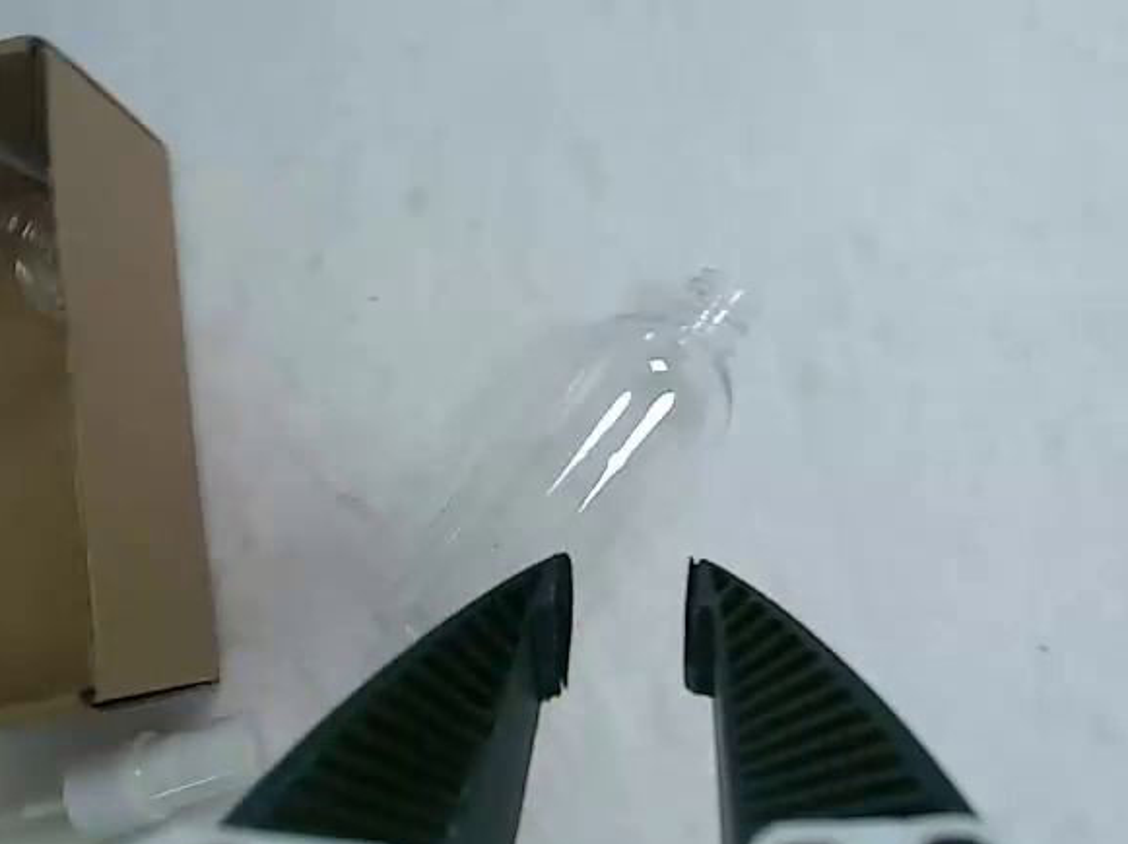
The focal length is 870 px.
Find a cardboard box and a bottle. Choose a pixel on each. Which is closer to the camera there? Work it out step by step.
Cardboard box: pixel (103, 606), depth ≈ 19.6 cm
Bottle: pixel (597, 435), depth ≈ 23.8 cm
Depths: 19.6 < 23.8
Answer: cardboard box
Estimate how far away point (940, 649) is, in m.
0.223
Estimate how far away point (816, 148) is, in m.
0.247
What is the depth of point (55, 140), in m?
0.209
